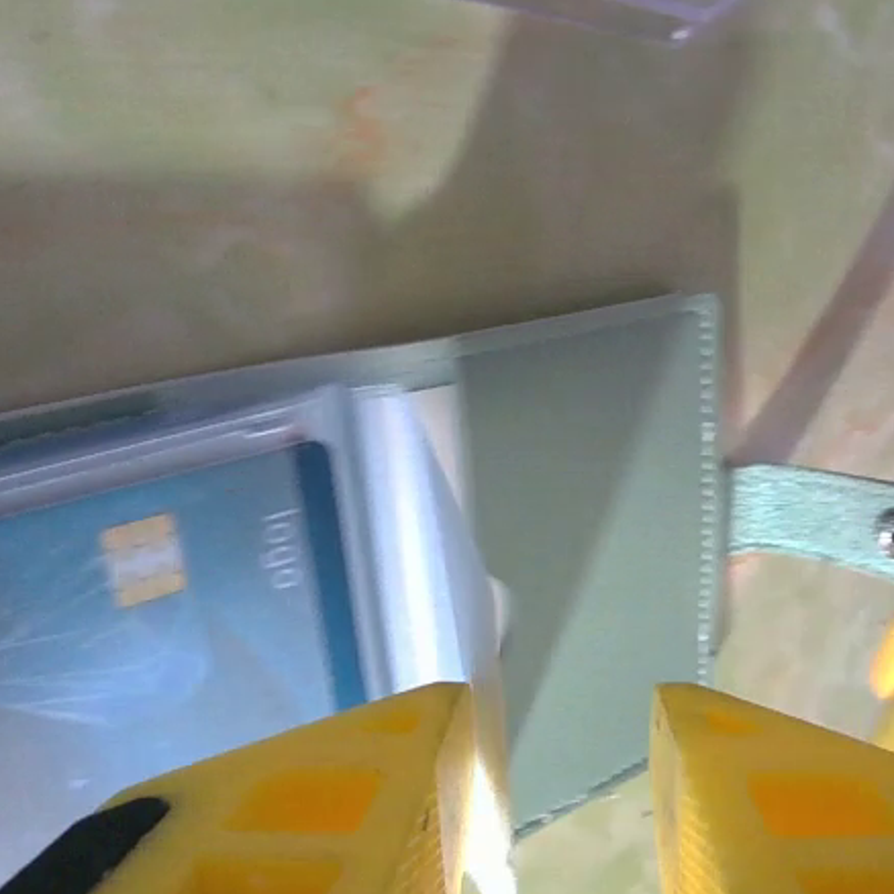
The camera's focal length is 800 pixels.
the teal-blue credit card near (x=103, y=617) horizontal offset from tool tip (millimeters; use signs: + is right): -57
